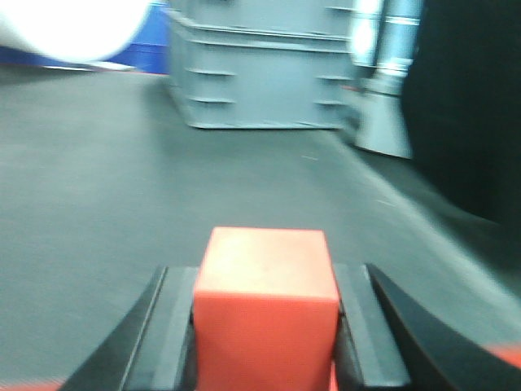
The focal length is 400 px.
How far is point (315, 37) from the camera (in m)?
0.93
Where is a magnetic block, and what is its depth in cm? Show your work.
Position in the image: (265, 321)
Edge pixels: (193, 308), (339, 308)
Size in pixels = 339 - 193 = 146 px
Real size: about 3.2 cm
Distance from the camera = focal length * real size / size in pixels = 400 * 3.2 / 146 = 8.8 cm
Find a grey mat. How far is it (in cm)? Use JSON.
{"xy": [123, 204], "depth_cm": 61.4}
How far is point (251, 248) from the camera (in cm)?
10.4
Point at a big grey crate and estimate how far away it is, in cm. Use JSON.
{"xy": [260, 74], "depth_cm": 93.2}
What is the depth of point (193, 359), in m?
0.09
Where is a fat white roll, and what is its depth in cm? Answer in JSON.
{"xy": [66, 25], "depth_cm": 117.2}
